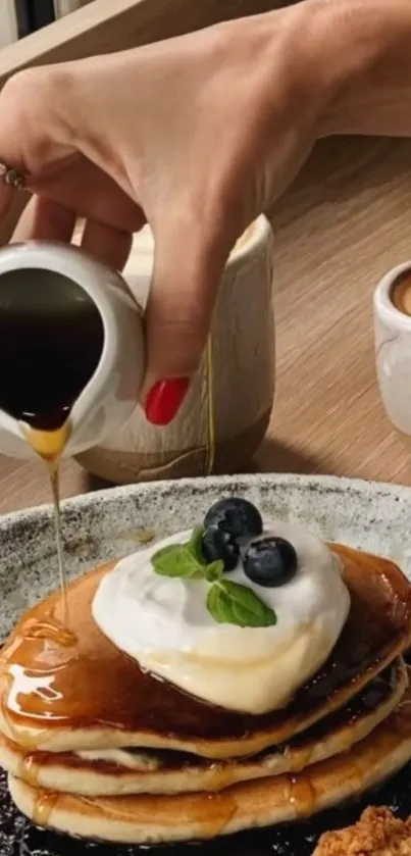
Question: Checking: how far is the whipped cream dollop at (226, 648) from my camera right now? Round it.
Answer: 55 cm

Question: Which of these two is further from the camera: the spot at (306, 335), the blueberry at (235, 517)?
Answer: The spot at (306, 335)

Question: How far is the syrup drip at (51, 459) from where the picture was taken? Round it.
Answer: 56 cm

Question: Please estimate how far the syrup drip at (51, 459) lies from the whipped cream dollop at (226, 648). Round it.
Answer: 7 cm

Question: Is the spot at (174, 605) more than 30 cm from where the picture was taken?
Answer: Yes

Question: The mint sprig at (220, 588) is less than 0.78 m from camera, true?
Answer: Yes

